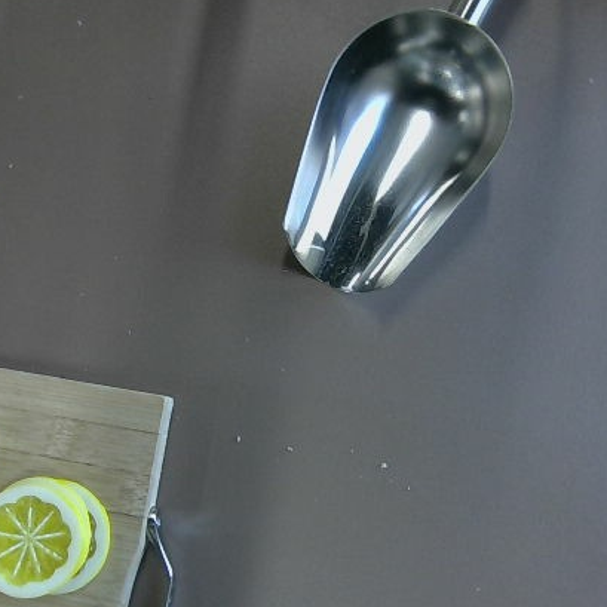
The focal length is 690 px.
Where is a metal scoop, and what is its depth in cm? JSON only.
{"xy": [414, 106], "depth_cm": 37.0}
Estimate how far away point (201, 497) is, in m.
0.38
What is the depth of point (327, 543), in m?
0.37
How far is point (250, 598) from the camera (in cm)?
37.1
